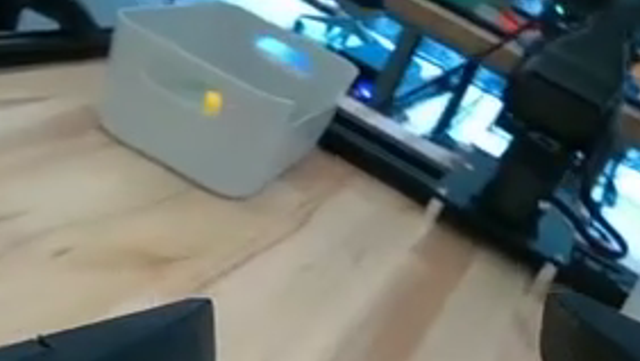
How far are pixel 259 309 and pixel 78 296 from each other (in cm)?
10.0

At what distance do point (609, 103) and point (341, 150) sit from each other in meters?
0.228

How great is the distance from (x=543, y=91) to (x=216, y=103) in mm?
267

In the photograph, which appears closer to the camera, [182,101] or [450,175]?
[182,101]

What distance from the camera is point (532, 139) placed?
610 mm

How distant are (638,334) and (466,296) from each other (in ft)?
1.456

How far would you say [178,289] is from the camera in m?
0.388

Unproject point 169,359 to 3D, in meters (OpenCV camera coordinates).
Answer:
(-0.018, 0.021, 0.085)

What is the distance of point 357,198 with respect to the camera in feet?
1.955

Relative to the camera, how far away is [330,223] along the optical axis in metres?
0.537

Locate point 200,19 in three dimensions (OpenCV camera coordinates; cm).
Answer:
(-10.1, -13.6, 62.3)

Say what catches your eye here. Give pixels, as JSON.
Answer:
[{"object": "clear tray", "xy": [221, 91]}]

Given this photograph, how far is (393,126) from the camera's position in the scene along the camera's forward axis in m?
0.790

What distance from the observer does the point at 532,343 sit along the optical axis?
50.1 cm

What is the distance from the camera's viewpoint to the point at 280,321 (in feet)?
1.316

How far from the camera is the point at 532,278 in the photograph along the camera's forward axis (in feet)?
1.978

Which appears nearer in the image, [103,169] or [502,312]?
[103,169]

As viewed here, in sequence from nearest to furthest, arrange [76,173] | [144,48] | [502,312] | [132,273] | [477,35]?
[132,273] < [76,173] < [144,48] < [502,312] < [477,35]
